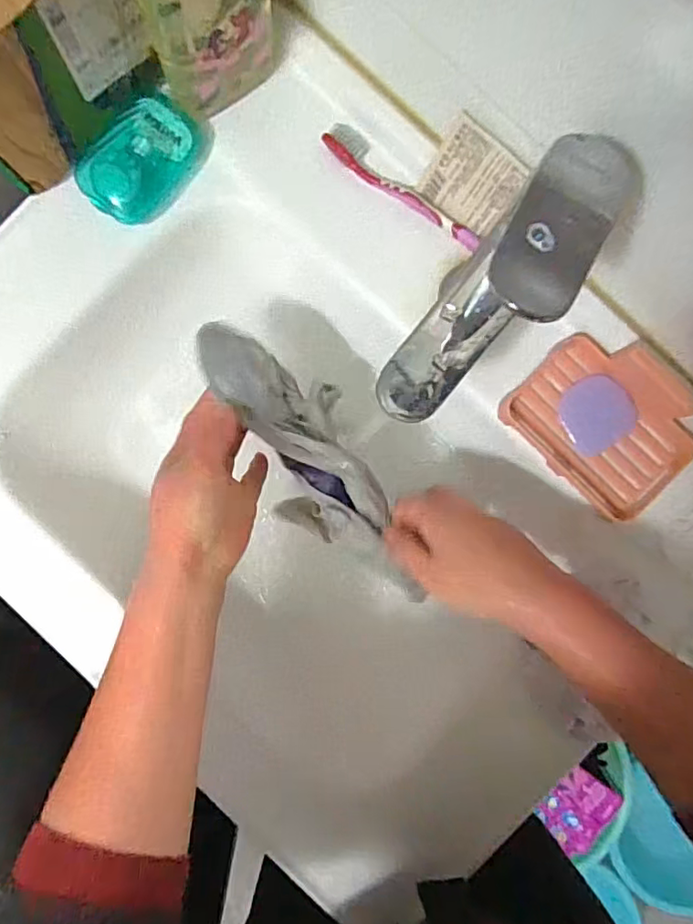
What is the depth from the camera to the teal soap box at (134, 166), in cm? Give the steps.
Edges: (182, 110), (102, 213)
True size across the view ≈ 9.6 cm
Size in the image = √((182 − 102)² + (213 − 110)²) = 130 px
Focal length ≈ 550 px
Depth = focal length × true size / size in the image = 550 × 9.6 / 130 = 40.6 cm
